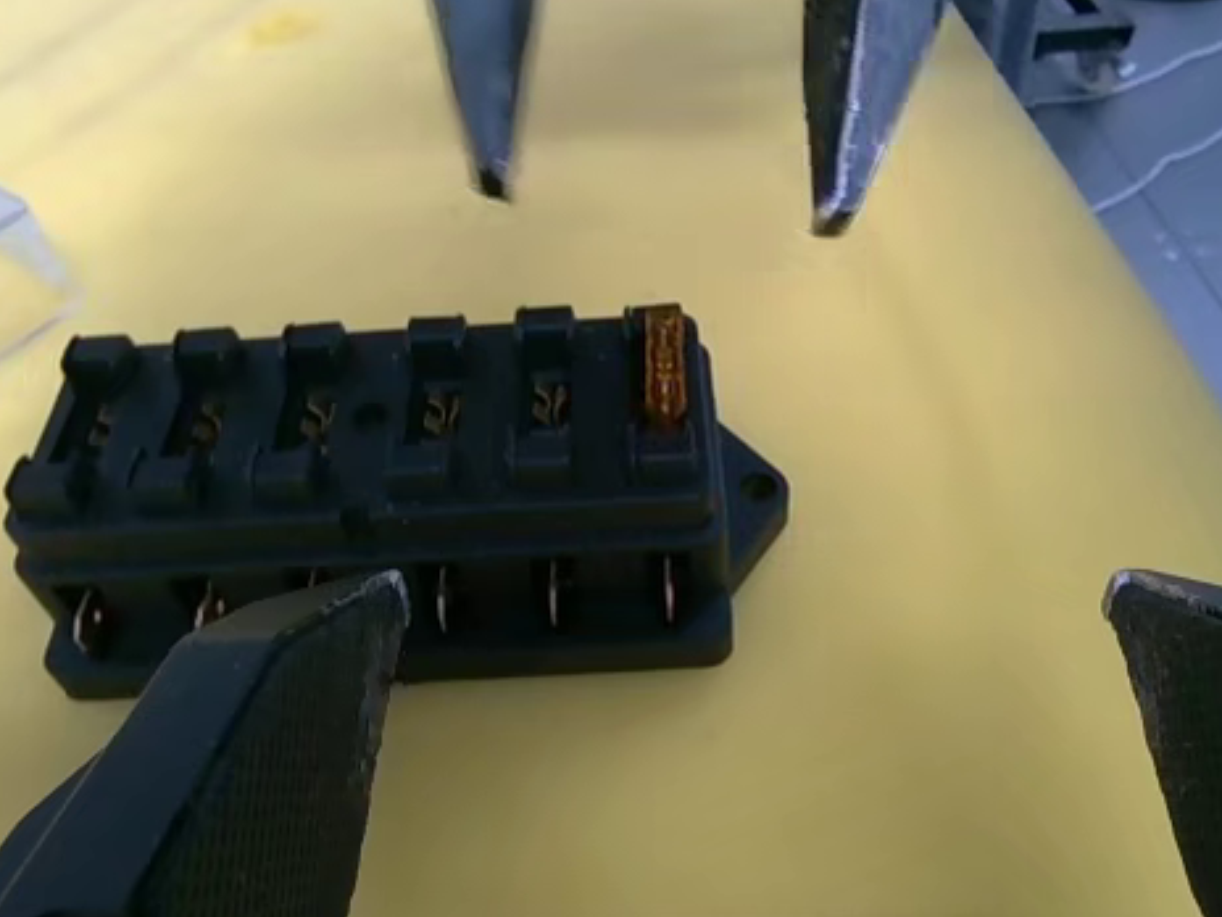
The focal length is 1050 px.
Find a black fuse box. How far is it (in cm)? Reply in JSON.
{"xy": [570, 512], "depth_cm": 12.4}
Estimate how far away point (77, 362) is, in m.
0.137
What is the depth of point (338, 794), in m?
0.083
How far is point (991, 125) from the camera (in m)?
0.219
